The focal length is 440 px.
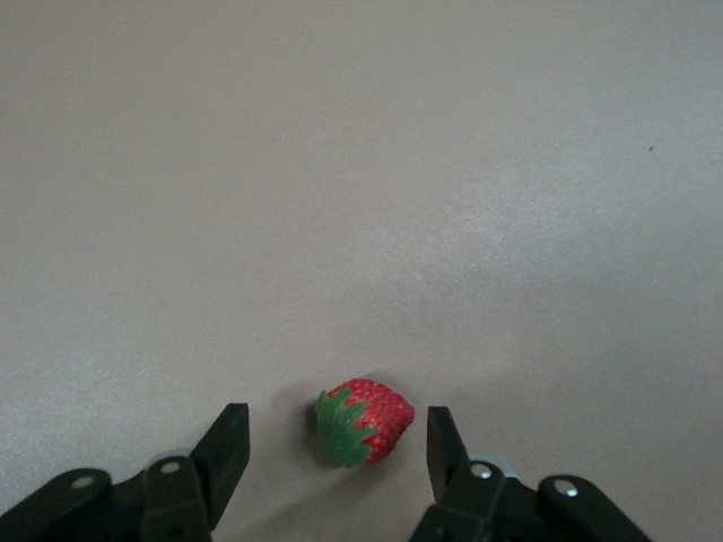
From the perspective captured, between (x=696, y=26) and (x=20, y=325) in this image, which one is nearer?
(x=20, y=325)

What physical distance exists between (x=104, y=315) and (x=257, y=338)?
0.203ft

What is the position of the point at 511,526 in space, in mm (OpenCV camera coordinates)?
(35, 60, 103)

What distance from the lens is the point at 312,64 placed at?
0.208m

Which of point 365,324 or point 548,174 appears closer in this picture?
point 365,324

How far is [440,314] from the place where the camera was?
0.191 metres

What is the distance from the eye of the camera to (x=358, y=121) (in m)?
0.205

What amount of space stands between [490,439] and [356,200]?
4.65 inches

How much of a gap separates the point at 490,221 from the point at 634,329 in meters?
0.082

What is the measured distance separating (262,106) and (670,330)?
0.215 m

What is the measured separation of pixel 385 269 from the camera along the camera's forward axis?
0.193m

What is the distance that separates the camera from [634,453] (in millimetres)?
188

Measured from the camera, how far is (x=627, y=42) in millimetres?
231

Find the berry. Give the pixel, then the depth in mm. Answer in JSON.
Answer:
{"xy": [364, 421], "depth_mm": 156}

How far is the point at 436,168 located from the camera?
0.671 ft

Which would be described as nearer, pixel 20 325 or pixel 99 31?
pixel 20 325

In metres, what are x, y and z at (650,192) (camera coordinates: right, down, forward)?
(0.141, -0.041, 0.214)

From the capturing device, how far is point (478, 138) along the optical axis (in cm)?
21.0
